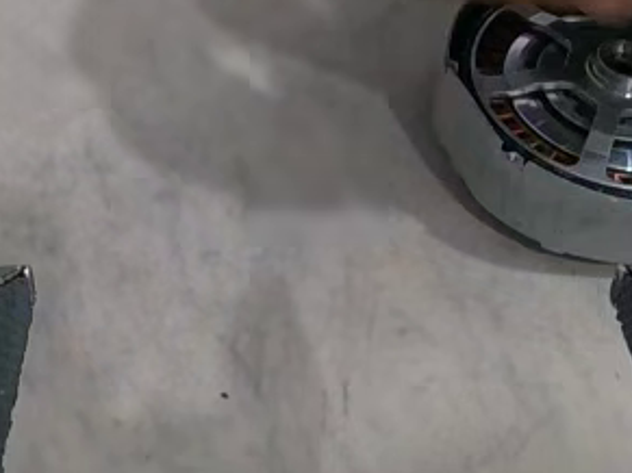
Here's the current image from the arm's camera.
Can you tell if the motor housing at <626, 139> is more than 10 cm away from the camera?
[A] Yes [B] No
A
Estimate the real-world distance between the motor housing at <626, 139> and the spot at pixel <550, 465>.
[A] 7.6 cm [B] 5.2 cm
A
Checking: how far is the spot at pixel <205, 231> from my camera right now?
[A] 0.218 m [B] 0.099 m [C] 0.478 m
A
